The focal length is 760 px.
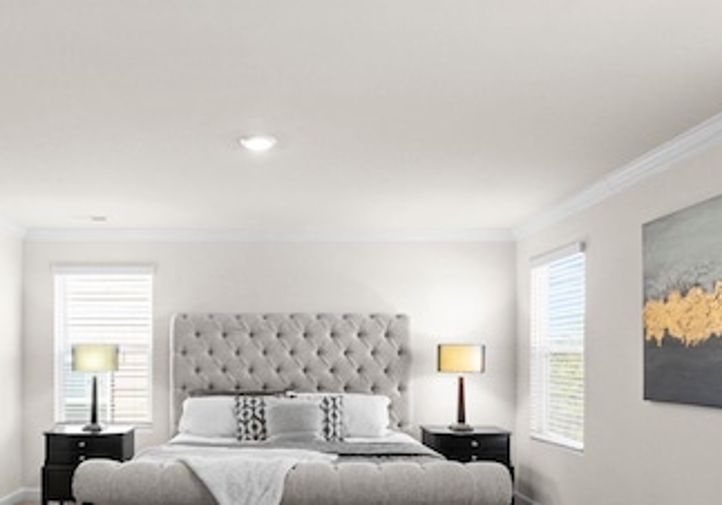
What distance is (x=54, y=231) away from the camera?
6.45 metres

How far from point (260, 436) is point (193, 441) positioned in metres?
0.53

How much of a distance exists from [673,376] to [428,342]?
2822 mm

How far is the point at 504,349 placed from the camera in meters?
6.79

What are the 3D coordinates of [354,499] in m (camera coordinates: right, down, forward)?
(-0.03, 1.17, 3.50)

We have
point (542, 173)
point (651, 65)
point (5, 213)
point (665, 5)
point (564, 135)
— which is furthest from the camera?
point (5, 213)

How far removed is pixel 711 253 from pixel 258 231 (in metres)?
3.73

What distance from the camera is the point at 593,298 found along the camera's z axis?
5251 millimetres

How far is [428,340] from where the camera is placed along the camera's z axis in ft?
22.0

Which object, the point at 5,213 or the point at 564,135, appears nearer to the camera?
the point at 564,135

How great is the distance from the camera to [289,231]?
6.58m

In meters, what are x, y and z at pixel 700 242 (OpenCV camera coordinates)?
(1.64, -0.03, 3.94)

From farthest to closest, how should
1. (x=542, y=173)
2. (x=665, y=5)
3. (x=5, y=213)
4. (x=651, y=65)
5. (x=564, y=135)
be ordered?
(x=5, y=213) > (x=542, y=173) > (x=564, y=135) > (x=651, y=65) > (x=665, y=5)

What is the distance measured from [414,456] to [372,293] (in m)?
2.07

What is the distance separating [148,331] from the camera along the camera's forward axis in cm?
646

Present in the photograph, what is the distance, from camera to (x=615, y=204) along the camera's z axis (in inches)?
196

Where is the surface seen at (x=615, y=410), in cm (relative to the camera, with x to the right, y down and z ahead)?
(156, 99, 481)

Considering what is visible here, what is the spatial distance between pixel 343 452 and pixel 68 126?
2.65 m

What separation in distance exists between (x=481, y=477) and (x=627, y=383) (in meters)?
1.50

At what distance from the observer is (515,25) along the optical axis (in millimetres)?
2737

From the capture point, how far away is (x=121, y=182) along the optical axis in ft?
15.7

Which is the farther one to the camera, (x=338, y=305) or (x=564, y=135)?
(x=338, y=305)

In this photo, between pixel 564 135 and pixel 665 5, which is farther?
pixel 564 135
